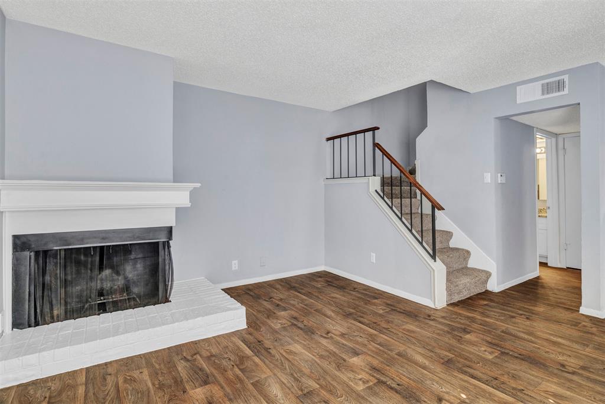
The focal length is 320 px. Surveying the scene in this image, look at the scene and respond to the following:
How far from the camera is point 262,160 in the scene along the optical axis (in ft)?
14.2

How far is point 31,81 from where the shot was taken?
2477 mm

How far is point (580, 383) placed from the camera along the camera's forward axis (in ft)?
6.63

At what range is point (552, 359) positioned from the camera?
2.31m

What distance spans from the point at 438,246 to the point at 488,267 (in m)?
0.61

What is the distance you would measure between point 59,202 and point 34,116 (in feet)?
2.36

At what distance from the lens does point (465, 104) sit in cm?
403

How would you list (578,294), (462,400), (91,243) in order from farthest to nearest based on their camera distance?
(578,294)
(91,243)
(462,400)

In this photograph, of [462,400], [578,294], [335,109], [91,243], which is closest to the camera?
[462,400]

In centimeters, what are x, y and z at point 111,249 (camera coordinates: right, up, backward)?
(-167, -42, -277)

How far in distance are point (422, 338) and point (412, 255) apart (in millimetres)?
1066

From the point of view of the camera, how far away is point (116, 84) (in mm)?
2795

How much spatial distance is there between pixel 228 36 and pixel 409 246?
2770mm

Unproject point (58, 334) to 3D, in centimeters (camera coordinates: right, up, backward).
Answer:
(-180, -98, -234)

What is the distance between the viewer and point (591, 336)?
2.66 meters

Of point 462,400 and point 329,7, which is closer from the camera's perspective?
point 462,400

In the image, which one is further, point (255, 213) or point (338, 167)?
point (338, 167)

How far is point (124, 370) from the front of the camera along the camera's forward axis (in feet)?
7.20

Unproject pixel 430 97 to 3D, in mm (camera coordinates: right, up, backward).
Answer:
(1796, 1468, -4457)

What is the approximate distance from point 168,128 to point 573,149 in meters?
5.75

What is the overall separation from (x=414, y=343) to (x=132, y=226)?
8.51ft

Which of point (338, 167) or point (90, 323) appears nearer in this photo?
point (90, 323)

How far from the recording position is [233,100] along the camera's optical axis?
4074mm
